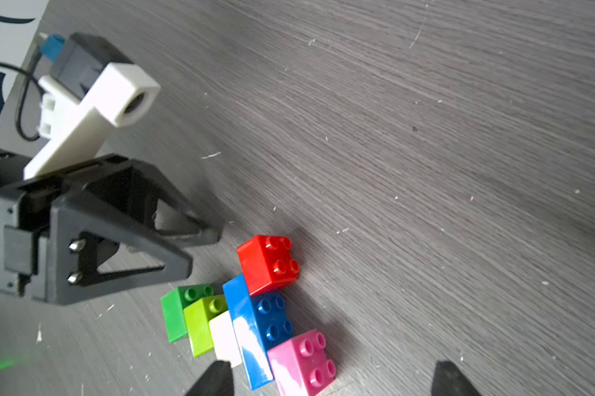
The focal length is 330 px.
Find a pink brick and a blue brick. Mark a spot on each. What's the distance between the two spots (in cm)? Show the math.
Pink brick: at (302, 368), depth ~ 18.8 cm
Blue brick: at (260, 319), depth ~ 20.9 cm
Difference across the image ~ 3.5 cm
Depth difference = 20.9 - 18.8 = 2.1 cm
Distance = sqrt(difference across the image**2 + depth difference**2) = sqrt(3.5**2 + 2.1**2) = 4.1 cm
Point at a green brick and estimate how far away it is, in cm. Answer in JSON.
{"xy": [204, 309], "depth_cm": 22.0}
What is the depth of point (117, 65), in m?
0.193
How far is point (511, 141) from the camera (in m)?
0.190
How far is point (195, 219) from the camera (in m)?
0.262
